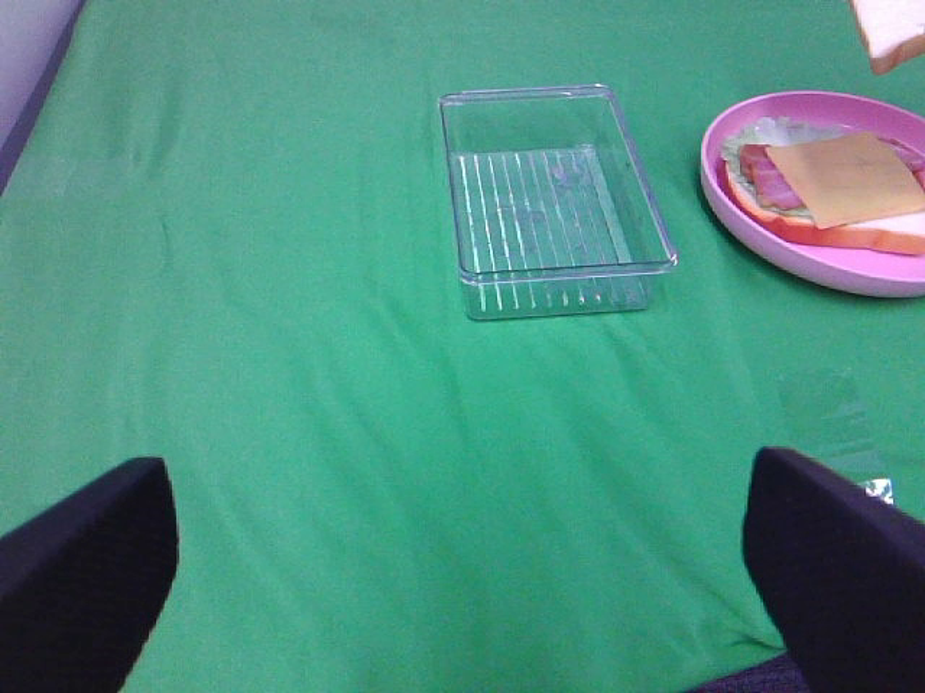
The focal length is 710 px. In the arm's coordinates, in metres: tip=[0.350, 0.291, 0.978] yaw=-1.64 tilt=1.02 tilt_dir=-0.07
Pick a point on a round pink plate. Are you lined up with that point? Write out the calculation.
Round pink plate: pixel (869, 273)
Going straight down, the gripper lands: below the picture
Error right in the picture ~ 0.262 m
Error up in the picture ~ 0.249 m
Picture right, in the arm's axes = (cos(yaw), sin(yaw)) = (cos(-1.64), sin(-1.64)) = (-0.069, -0.998)
Picture up, in the arm's axes = (-sin(yaw), cos(yaw)) = (0.998, -0.069)
Move = error right * picture right + error up * picture up = 0.262 * (-0.069, -0.998) + 0.249 * (0.998, -0.069) = (0.230, -0.279) m
Target = tip + move = (0.350, 0.291) + (0.230, -0.279) = (0.580, 0.012) m
Distance to move = sqrt(0.230**2 + (-0.279)**2) = 0.362 m
Lined up (within 0.02 m)? 0.362 >= 0.02, so no
